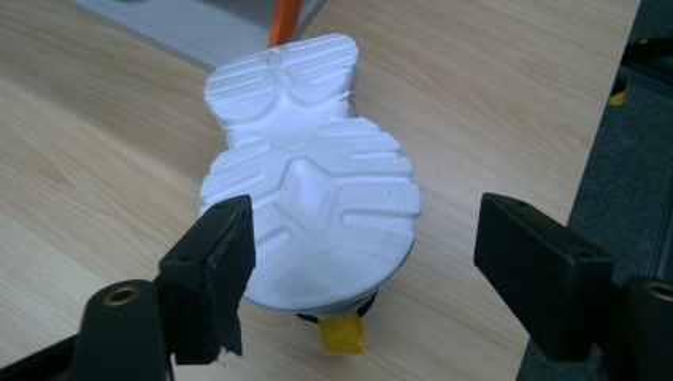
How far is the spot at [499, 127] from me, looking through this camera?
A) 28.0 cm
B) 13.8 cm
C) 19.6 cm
A
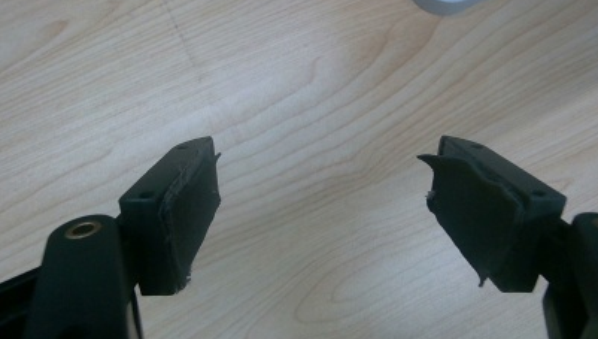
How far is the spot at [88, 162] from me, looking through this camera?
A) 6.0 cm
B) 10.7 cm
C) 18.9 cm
C
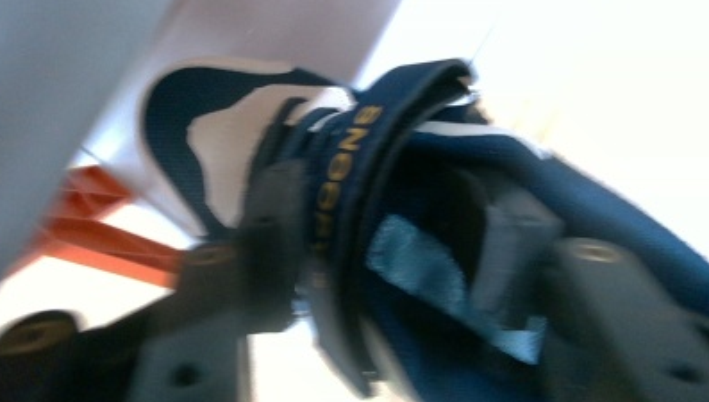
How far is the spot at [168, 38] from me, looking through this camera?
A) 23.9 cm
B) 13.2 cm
A
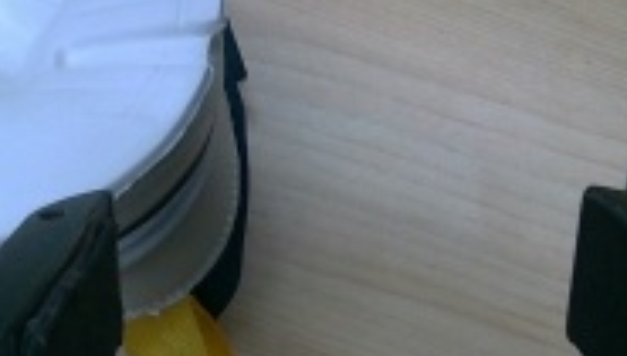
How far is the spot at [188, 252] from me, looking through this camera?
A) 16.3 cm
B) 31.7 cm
A
